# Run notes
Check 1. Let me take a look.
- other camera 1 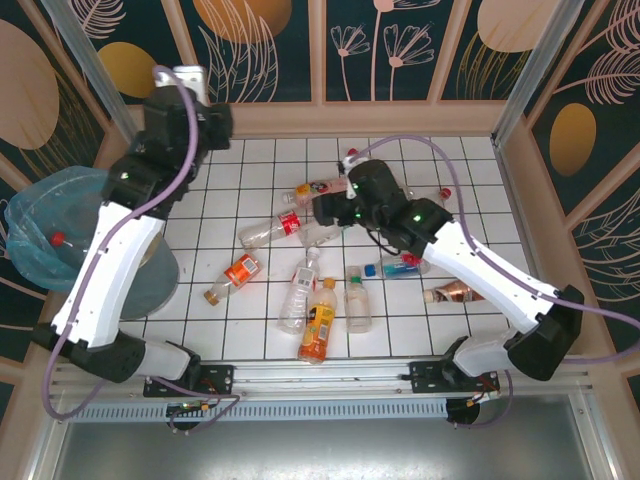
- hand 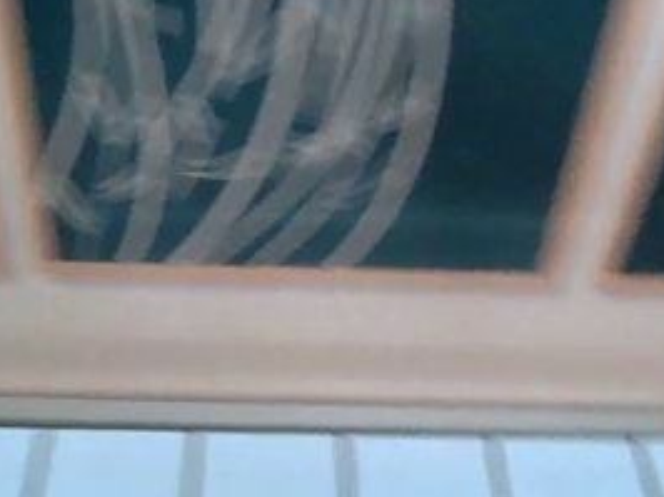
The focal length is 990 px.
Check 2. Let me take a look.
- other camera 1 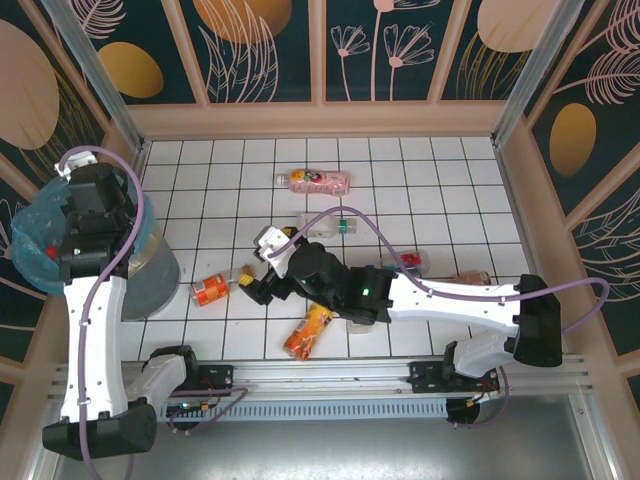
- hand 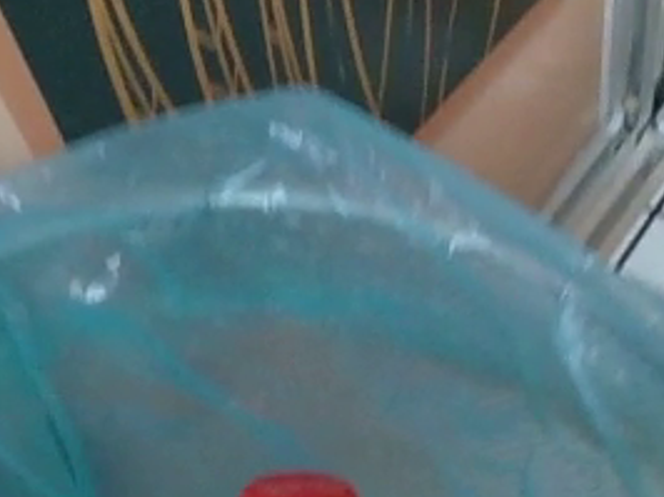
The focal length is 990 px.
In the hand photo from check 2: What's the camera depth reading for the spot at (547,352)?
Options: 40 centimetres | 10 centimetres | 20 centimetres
20 centimetres
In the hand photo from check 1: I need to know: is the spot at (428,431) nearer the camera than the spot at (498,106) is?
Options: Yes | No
No
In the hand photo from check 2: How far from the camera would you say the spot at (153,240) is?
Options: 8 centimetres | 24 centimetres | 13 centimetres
24 centimetres
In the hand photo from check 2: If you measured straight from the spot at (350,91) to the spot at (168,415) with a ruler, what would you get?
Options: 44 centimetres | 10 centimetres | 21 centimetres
21 centimetres
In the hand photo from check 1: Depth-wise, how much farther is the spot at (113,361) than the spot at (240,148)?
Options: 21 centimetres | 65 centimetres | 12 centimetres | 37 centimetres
12 centimetres
